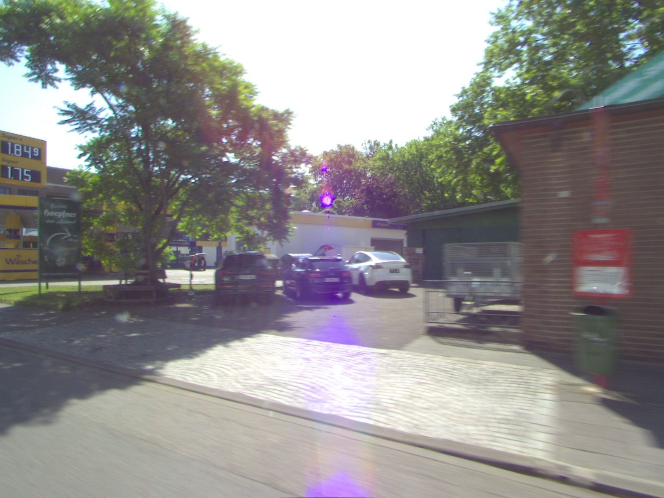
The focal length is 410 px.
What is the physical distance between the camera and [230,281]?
11929 mm

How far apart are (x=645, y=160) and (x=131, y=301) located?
12.9 m

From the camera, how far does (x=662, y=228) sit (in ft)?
18.4

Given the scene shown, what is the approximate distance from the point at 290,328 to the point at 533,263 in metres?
4.74

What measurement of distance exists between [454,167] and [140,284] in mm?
17236

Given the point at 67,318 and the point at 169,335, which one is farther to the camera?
the point at 67,318

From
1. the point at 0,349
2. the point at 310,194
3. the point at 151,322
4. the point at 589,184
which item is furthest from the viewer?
the point at 310,194

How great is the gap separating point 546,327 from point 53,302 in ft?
41.6

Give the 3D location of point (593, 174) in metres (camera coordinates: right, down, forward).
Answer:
(3.80, -1.03, 5.99)

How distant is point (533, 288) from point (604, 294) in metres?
1.71

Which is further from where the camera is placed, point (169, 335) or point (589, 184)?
point (169, 335)

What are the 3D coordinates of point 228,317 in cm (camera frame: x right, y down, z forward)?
(-255, 162, 994)

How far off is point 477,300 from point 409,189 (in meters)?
38.0

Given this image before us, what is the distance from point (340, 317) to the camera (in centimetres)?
970

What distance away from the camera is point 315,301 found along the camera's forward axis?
13498mm

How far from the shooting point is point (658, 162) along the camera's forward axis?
5.64 m

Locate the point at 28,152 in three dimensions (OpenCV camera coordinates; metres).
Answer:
(-13.59, -4.12, 18.14)

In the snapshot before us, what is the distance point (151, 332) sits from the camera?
826cm

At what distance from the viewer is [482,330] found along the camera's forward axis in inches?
281

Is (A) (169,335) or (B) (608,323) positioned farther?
(A) (169,335)

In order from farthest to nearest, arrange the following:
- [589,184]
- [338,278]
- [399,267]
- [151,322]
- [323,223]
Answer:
[323,223], [399,267], [338,278], [151,322], [589,184]

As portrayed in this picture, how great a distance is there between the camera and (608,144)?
4.73 meters

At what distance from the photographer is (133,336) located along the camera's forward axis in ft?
25.7
